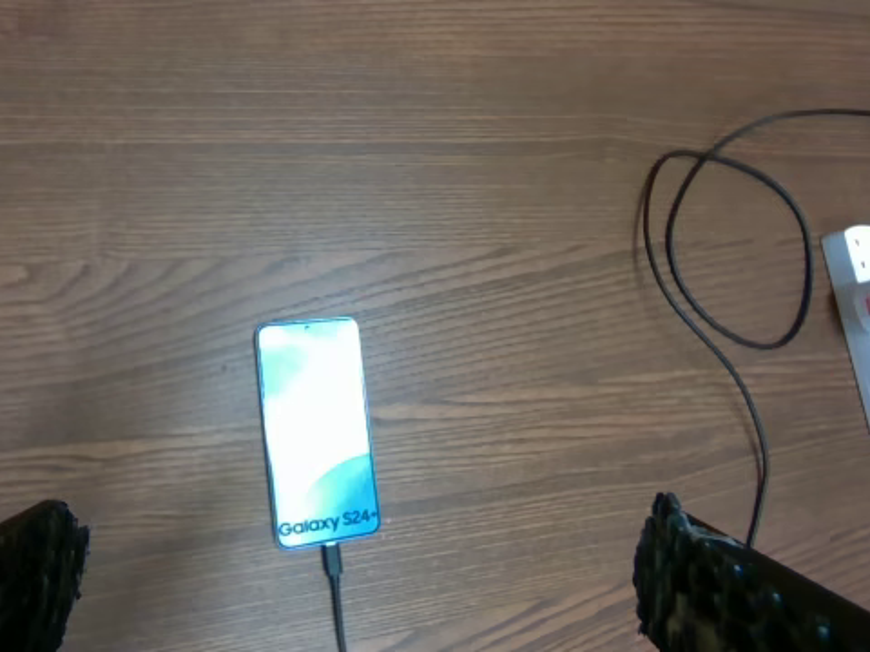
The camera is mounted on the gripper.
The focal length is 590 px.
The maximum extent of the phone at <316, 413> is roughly 15.8 centimeters.
